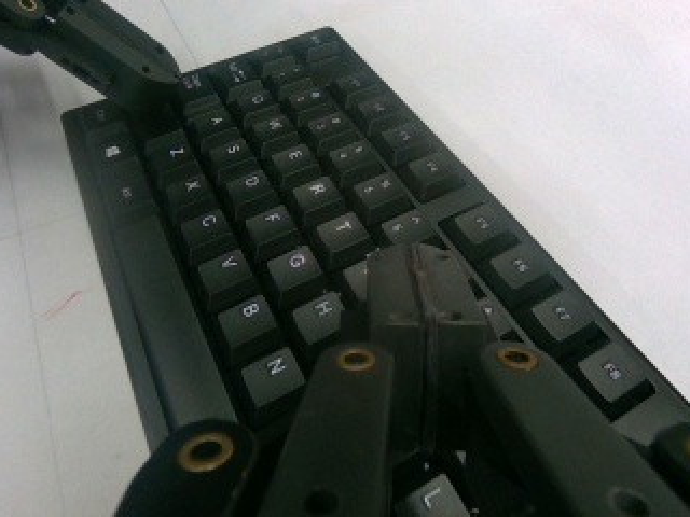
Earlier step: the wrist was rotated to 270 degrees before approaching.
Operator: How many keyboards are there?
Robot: One.
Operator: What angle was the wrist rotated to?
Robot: 270 degrees.
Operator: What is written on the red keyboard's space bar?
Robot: The keyboard is black, and its space bar looks blank.
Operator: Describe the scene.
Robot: A black computer item with lettered keys lies at an angle on a white surface. Dark gripper jaws with brass-coloured rings reach over it from the bottom. Another dark mechanical part touches its far left corner.
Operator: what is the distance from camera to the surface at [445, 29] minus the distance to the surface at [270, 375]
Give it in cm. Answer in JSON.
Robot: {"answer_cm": 13}
